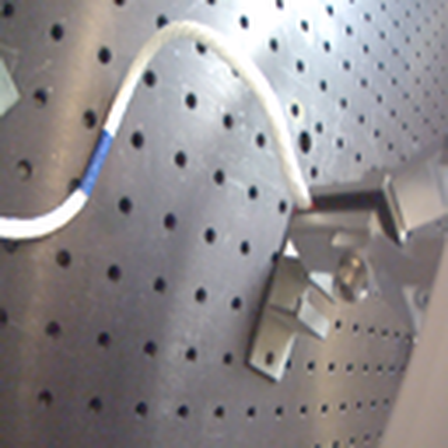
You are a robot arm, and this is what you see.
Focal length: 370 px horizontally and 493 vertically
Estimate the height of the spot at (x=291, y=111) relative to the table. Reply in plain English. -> Its height is 0 mm.
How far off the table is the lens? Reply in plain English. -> It's 164 mm up.
